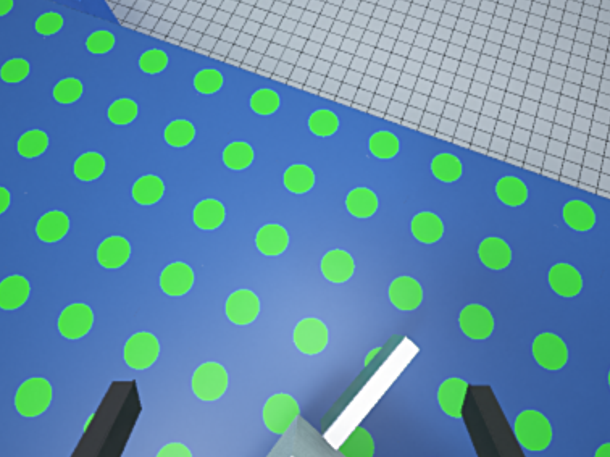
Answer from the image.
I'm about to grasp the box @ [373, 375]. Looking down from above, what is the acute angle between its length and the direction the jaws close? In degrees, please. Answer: 47°
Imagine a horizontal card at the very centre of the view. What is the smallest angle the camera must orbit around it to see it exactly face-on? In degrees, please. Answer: 13°
